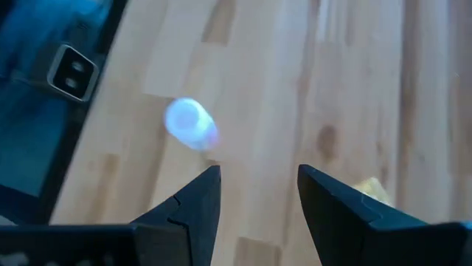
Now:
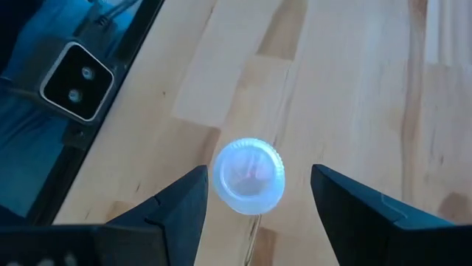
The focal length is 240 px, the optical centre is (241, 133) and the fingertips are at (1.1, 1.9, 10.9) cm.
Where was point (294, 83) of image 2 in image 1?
[227, 62]
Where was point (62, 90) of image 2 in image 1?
[62, 79]
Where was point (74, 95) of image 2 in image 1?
[70, 82]
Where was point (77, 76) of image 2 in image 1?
[70, 68]
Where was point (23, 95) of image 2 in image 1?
[36, 85]
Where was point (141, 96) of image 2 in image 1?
[118, 79]
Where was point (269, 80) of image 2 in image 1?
[210, 61]
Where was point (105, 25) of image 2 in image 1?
[85, 28]
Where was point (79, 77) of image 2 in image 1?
[71, 69]
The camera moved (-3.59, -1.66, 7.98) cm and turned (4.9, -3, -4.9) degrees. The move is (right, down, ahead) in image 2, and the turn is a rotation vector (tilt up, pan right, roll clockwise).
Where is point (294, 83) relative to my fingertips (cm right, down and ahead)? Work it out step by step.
Same point in image 1: (227, 62)
Lens distortion: small
Without the rotation = (227, 62) rotated by (-4.9, 3, 4.9) degrees = (245, 83)
Disparity in x = 245 - 294 = -49 px
Pixels from centre = 245 - 241 = 4 px
Depth = (focal length × move right - pixels from centre × move ahead) / disparity = (240 × (-3.59) - 4 × 7.98) / (-49) = (-861.6 - 31.92) / (-49) = -893.52 / (-49) = 18.2 cm
Right of the camera = (x - centre x) × depth / focal length = (294 - 241) × 18.2 / 240 = 4.0 cm
Down from the camera = (y - centre y) × depth / focal length = (83 - 133) × 18.2 / 240 = -3.8 cm
From the fingertips = (right, down, depth) - fingertips = (4.0, -3.8, 18.2) - (1.1, 1.9, 10.9) = (2.9, -5.7, 7.3) cm
If I closed now, would that point be between the fingertips? no
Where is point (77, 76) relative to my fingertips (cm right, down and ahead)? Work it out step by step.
Same point in image 1: (70, 68)
Lens distortion: small
Without the rotation = (70, 68) rotated by (-4.9, 3, 4.9) degrees = (96, 78)
Disparity in x = 96 - 77 = 19 px
Pixels from centre = 96 - 241 = -145 px
Depth = (focal length × move right - pixels from centre × move ahead) / disparity = (240 × (-3.59) - (-145) × 7.98) / 19 = (-861.6 - (-1157.1)) / 19 = 295.5 / 19 = 15.6 cm
Right of the camera ≈ -10.8 cm
Down from the camera ≈ -3.8 cm
From the fingertips = (right, down, depth) - fingertips = (-10.8, -3.8, 15.6) - (1.1, 1.9, 10.9) = (-11.9, -5.7, 4.7) cm
If I closed now, would that point be between the fingertips? no
